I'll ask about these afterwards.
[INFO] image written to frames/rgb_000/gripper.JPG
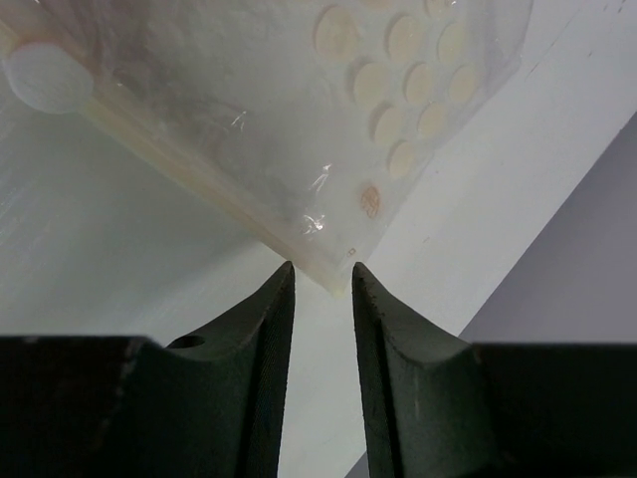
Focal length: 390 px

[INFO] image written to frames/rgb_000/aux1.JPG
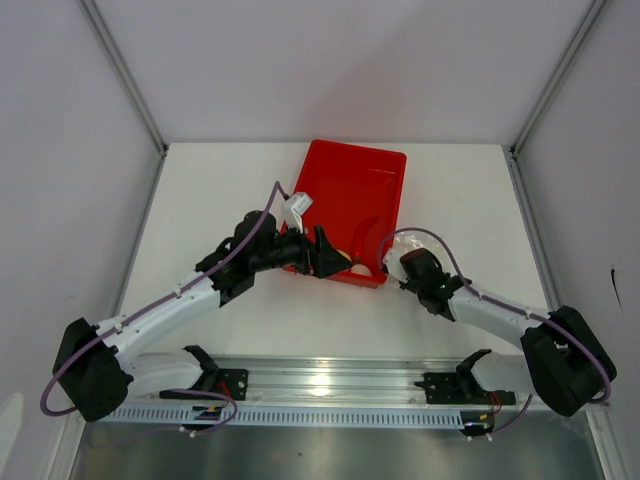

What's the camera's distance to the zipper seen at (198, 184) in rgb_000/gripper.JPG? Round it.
Approximately 0.14 m.
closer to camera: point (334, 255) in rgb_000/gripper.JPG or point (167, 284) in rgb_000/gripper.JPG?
Point (167, 284) in rgb_000/gripper.JPG.
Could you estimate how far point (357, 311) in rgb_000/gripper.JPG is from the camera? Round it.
Approximately 0.13 m.
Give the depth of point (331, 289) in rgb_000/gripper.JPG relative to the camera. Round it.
Approximately 0.21 m.
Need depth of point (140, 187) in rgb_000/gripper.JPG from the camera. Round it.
Approximately 0.13 m.
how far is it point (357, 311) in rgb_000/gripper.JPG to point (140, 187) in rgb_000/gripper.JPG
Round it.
Approximately 0.08 m.
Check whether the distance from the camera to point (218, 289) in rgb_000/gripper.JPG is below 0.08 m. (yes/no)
No.
